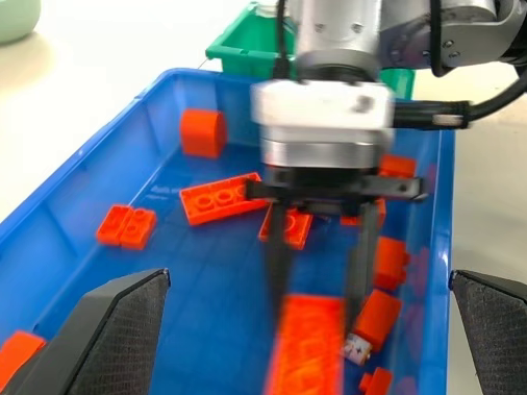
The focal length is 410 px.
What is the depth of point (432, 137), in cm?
29.2
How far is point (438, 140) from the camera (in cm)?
26.9
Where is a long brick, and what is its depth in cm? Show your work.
Location: (304, 354)
Edges: (273, 353), (342, 360)
Size in the image = √((342 − 273)² + (360 − 353)²) = 69 px
True size ≈ 3.6 cm
Distance from the camera = focal length × true size ÷ size in the image = 410 × 3.6 ÷ 69 = 21.4 cm
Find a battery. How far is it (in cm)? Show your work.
Location: (357, 348)
Edges: (346, 344), (368, 357)
Size in the image = √((368 − 346)² + (357 − 344)²) = 26 px
True size ≈ 1.3 cm
Distance from the camera = focal length × true size ÷ size in the image = 410 × 1.3 ÷ 26 = 20.5 cm
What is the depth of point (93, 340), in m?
0.07
